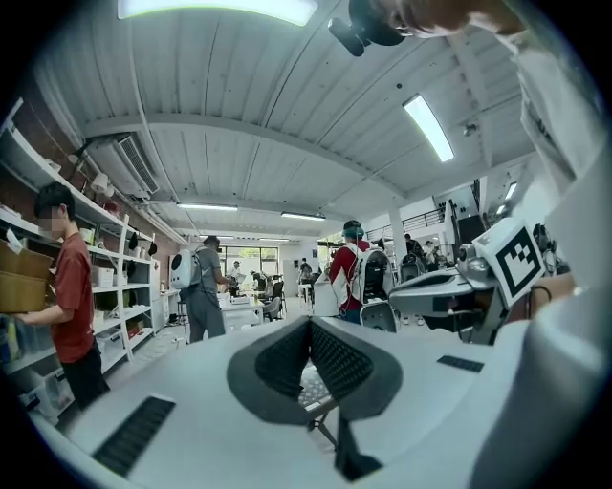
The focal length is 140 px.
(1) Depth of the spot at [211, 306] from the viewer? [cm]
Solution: That's 129.9 cm.
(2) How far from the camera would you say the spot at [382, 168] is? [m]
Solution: It's 2.100 m away.
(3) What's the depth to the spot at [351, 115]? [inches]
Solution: I'd say 50.5 in.
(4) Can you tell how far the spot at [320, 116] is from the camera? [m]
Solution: 1.330 m from the camera.
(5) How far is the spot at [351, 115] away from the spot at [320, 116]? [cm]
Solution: About 35.6 cm, straight-line.
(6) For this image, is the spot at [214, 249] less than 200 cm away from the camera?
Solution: Yes.
